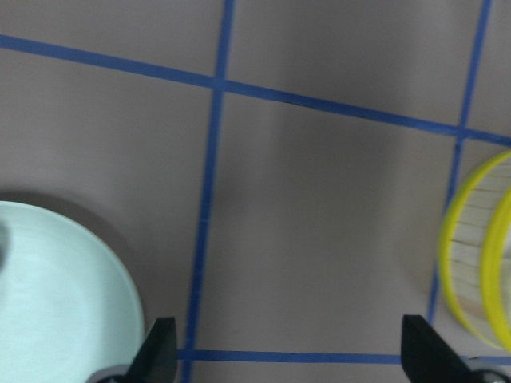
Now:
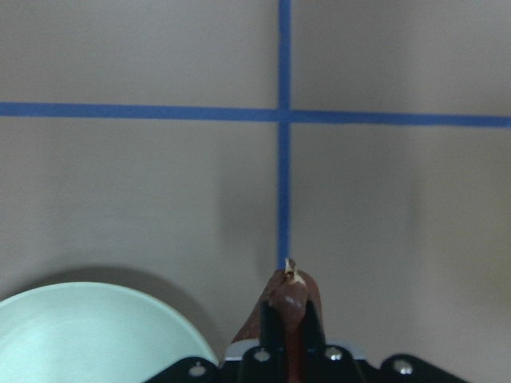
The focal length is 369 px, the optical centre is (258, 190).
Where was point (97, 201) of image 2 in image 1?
[40, 136]
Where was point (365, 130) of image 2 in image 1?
[290, 107]
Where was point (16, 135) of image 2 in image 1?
out of view
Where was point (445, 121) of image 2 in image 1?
[360, 110]
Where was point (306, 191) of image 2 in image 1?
[231, 154]
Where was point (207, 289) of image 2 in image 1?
[132, 225]
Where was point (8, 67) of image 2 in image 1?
out of view
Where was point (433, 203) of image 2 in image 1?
[340, 179]
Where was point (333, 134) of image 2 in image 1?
[261, 107]
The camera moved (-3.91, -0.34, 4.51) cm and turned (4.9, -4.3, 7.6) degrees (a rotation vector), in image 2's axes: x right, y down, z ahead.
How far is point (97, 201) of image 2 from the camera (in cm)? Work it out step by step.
Match in image 1: (40, 136)
Lens distortion: small
With the camera's turn undone = (40, 136) rotated by (-4.9, 4.3, -7.6) degrees = (74, 195)
Shift in x = 74 - 97 = -23 px
Pixels from centre = 74 - 258 = -184 px
Depth = (focal length · move right - pixels from centre · move ahead) / shift = (369 · (-3.91) - (-184) · 4.51) / (-23) = (-1442.79 - (-829.84)) / (-23) = -612.95 / (-23) = 26.7 cm
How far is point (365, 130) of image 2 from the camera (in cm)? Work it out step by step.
Match in image 1: (290, 107)
Lens distortion: small
With the camera's turn undone = (290, 107) rotated by (-4.9, 4.3, -7.6) degrees = (308, 134)
Shift in x = 308 - 365 = -57 px
Pixels from centre = 308 - 258 = 50 px
Depth = (focal length · move right - pixels from centre · move ahead) / shift = (369 · (-3.91) - 50 · 4.51) / (-57) = (-1442.79 - 225.5) / (-57) = -1668.29 / (-57) = 29.3 cm
